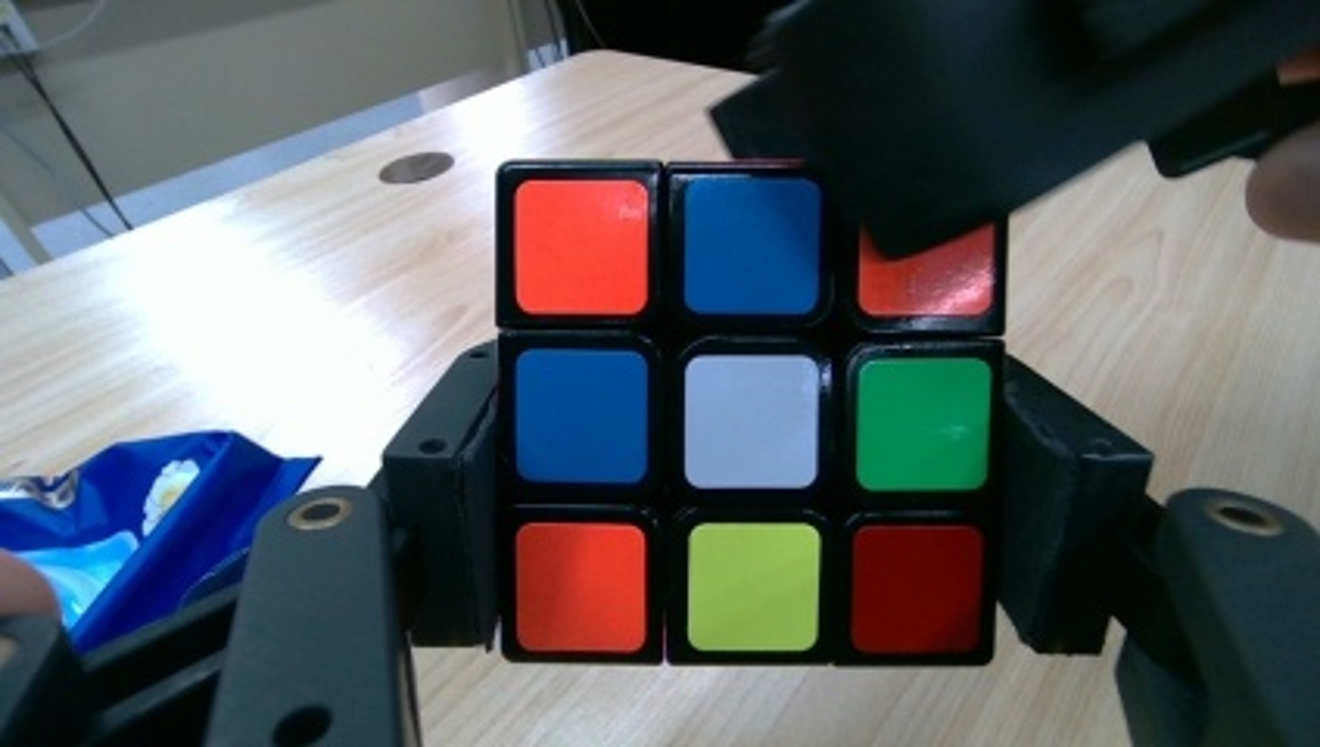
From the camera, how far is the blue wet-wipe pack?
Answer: Maybe 16.8 centimeters.
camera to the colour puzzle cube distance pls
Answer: Roughly 7.7 centimeters.
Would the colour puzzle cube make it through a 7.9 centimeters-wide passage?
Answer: yes
